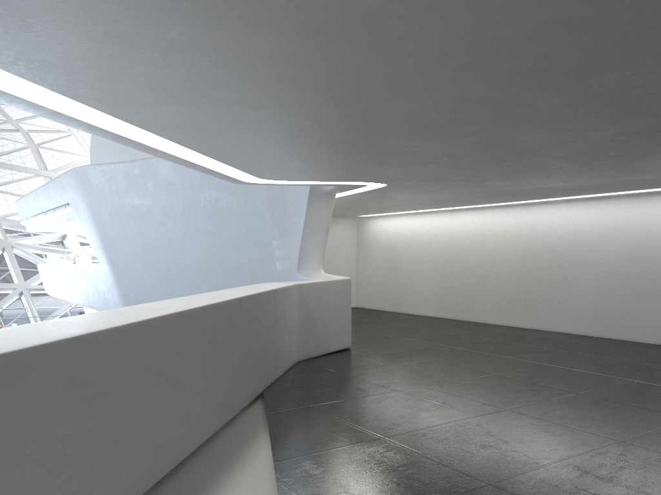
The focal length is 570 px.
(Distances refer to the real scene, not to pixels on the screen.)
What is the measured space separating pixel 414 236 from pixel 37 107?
56.5 feet

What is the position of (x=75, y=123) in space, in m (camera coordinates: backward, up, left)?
(-6.35, 1.38, 2.83)

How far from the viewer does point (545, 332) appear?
1679cm

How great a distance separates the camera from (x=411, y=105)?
6.00 meters

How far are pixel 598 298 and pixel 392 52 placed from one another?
13.6m

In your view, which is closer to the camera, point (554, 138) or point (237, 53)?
point (237, 53)

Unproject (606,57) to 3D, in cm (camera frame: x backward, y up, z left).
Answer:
(-471, 157, -227)

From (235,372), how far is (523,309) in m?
12.1

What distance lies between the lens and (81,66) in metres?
4.52

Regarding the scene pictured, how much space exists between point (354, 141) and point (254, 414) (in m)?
4.27

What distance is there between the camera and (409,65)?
4723mm

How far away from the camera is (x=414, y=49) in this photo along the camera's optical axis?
171 inches

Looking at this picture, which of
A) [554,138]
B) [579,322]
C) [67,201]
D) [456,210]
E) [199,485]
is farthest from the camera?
[67,201]

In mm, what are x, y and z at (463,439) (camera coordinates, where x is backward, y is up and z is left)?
(-7104, -2383, -1646)

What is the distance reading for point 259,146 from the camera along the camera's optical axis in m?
7.87

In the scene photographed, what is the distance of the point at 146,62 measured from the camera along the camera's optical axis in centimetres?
447

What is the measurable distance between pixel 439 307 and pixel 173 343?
51.1ft

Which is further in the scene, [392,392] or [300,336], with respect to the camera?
[300,336]

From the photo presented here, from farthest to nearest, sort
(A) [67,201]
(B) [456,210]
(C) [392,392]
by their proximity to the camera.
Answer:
(A) [67,201], (B) [456,210], (C) [392,392]

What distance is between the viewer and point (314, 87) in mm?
5254

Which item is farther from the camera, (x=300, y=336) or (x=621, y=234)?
(x=621, y=234)

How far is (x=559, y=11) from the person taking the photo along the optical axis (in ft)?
12.4

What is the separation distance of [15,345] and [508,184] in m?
11.1
